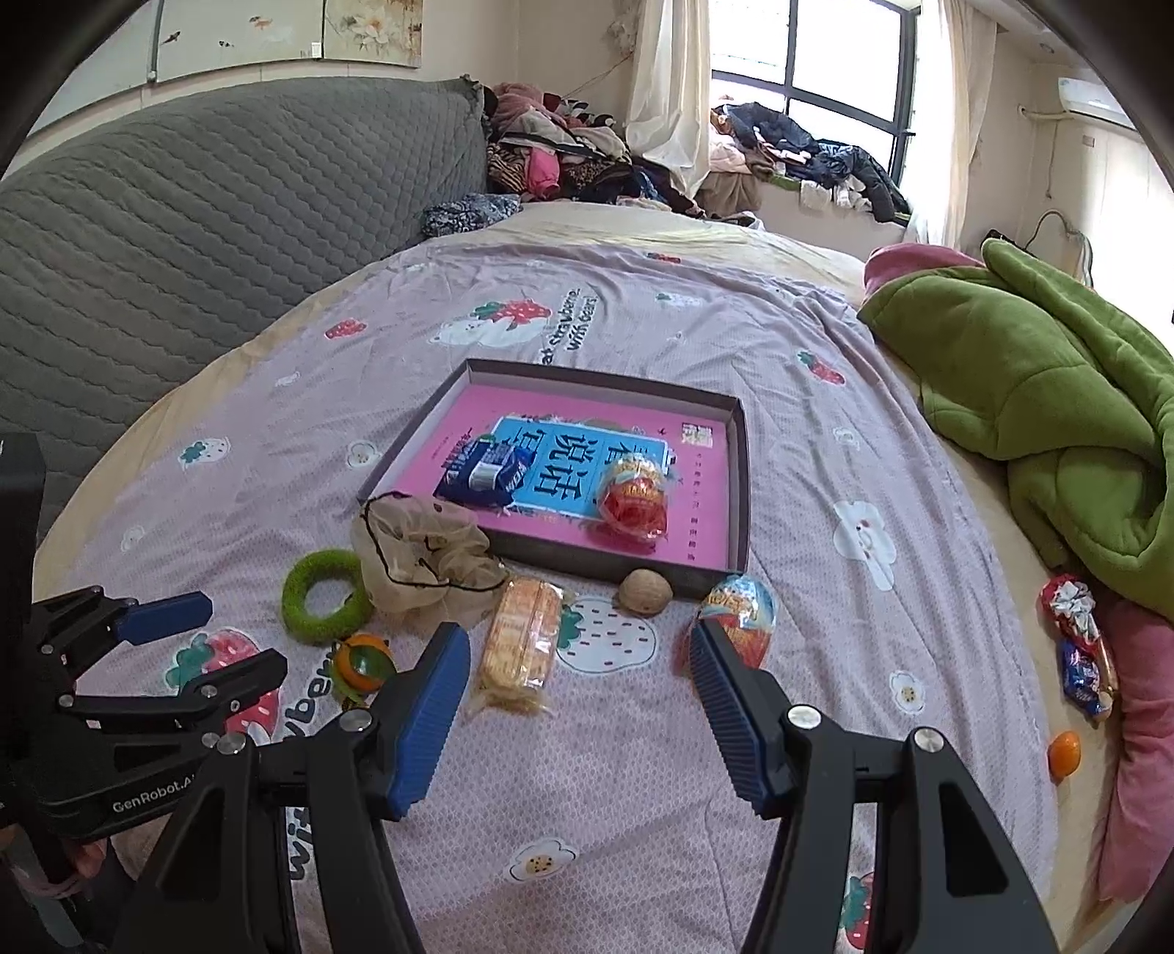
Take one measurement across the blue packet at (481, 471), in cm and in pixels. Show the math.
True size ≈ 6.1 cm
Edges: (452, 461), (520, 486)
Size in the image = sqrt((520 - 452)^2 + (486 - 461)^2) = 72 px
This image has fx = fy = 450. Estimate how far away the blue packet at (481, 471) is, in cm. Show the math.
Distance = focal length * true size / size in the image = 450 * 6.1 / 72 = 38.1 cm
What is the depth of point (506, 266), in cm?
75.5
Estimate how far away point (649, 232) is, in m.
1.079
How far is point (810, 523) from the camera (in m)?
0.356
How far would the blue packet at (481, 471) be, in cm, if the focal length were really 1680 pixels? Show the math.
Distance = focal length * true size / size in the image = 1680 * 6.1 / 72 = 142.3 cm
